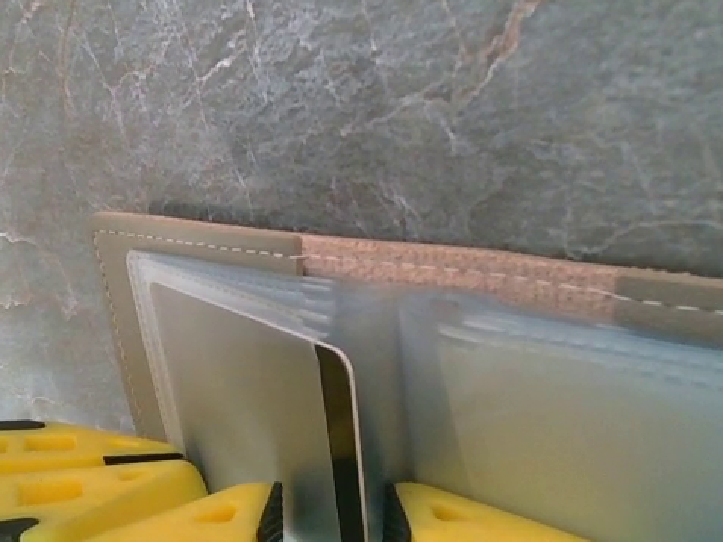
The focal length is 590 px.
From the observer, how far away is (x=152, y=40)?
0.10 m

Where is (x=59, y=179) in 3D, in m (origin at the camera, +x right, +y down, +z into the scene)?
(-0.072, -0.022, 0.138)

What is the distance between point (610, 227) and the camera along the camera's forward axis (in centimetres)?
6.6

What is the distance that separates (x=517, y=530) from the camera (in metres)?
0.07

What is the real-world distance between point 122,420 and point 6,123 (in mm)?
82

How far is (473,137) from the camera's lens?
2.87 inches

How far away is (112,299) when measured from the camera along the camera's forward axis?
13.4 centimetres

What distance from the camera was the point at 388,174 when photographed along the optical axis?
8.2 cm

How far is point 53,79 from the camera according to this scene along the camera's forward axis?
128 mm

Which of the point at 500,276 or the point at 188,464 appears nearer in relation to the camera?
the point at 500,276

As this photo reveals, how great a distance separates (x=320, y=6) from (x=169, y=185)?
0.159 ft

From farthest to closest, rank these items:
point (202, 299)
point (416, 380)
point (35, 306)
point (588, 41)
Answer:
point (35, 306) > point (202, 299) > point (416, 380) > point (588, 41)

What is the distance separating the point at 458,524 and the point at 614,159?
0.156ft

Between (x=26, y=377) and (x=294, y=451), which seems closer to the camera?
(x=294, y=451)

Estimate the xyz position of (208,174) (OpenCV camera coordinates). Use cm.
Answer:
(-2.7, -1.7, 10.5)

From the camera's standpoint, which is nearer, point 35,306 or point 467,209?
point 467,209

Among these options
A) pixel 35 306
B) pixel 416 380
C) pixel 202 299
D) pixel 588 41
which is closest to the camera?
pixel 588 41

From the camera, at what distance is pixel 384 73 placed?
0.08 m

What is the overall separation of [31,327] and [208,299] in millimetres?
98

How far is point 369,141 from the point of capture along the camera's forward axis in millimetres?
82

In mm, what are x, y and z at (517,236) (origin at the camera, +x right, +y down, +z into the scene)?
(19, -4, 73)

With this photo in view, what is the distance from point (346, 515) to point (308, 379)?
2.4cm

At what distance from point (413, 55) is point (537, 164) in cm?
2.1
